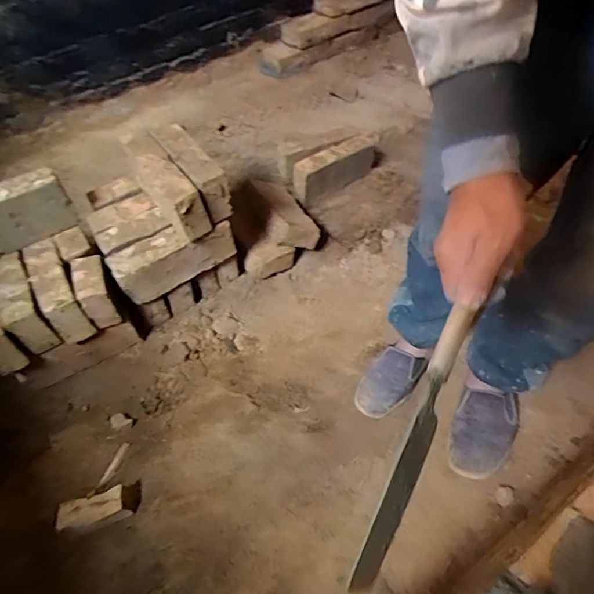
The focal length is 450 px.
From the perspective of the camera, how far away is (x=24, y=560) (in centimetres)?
77.1

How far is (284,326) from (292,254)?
18.1cm

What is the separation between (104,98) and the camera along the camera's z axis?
176.3cm

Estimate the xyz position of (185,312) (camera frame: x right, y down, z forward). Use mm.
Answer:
(-261, 36, 1064)

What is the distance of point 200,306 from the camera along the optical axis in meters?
1.063

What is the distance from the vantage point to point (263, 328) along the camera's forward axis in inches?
42.27

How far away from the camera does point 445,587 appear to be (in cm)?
71.7

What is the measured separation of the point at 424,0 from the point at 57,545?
95.8cm

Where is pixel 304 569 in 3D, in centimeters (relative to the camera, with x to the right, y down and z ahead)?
(1.2, 44.1, 73.2)

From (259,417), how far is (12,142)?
1444 millimetres

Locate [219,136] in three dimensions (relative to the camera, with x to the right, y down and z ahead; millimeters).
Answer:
(-281, -585, 1643)

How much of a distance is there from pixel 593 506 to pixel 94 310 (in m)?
0.813

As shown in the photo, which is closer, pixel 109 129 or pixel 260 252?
pixel 260 252

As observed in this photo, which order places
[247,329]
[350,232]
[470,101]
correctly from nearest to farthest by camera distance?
[470,101]
[247,329]
[350,232]

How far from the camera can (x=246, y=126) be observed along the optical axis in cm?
168.1

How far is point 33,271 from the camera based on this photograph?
871 millimetres

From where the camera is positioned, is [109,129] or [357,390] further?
[109,129]

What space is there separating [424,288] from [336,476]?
37.9cm

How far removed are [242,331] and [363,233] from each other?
42.5cm

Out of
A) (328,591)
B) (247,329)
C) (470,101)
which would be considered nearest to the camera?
(470,101)

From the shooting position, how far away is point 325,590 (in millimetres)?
704

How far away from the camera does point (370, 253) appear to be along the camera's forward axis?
1192 millimetres

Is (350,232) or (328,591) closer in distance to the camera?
(328,591)
